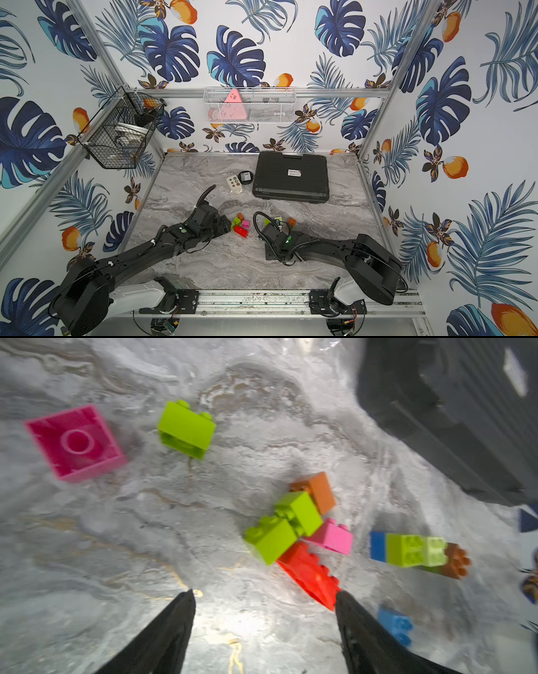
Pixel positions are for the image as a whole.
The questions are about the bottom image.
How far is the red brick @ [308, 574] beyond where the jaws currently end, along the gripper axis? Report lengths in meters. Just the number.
0.049

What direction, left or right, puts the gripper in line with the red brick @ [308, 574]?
right

